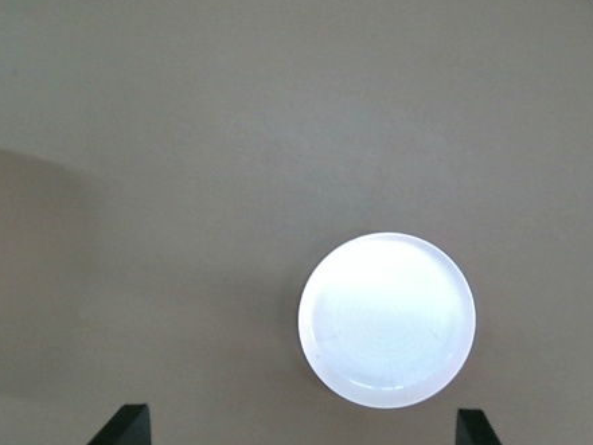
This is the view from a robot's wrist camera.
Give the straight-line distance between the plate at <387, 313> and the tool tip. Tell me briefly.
Looks like 15.5 in.
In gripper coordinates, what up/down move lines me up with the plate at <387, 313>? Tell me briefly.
Move 2.8 in down.
